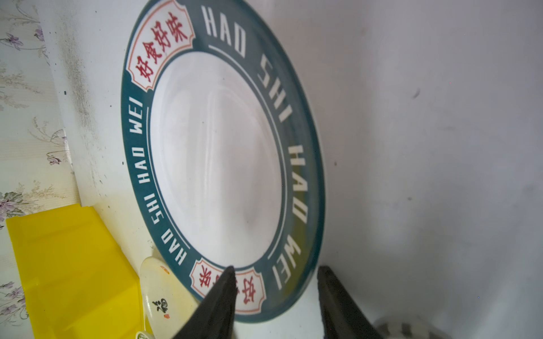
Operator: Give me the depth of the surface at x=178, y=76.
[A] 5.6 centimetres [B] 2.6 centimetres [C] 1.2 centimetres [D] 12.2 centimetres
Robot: [D] 12.2 centimetres
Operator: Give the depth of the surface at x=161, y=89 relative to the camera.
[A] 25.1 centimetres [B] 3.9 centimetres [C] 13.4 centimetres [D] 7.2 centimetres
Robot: [C] 13.4 centimetres
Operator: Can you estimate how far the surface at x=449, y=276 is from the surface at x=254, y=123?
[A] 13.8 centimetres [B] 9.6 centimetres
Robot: [B] 9.6 centimetres
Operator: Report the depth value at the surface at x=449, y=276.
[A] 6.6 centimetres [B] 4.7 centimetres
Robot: [A] 6.6 centimetres
